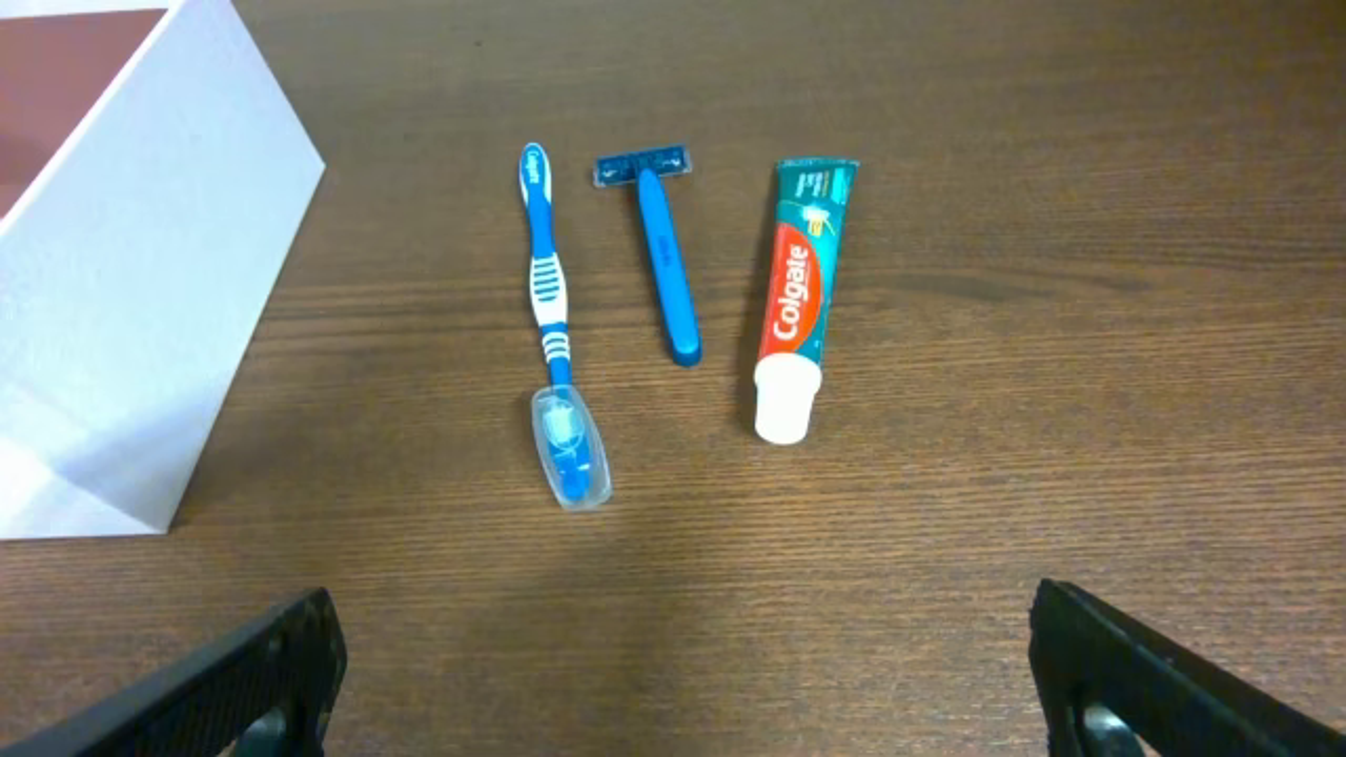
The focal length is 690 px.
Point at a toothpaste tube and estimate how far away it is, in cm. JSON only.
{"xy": [814, 177], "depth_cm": 28.3}
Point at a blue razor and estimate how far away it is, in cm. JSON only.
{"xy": [638, 167], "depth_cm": 30.2}
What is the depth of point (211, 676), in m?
0.070
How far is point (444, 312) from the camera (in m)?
0.271
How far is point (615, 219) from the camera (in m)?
0.294
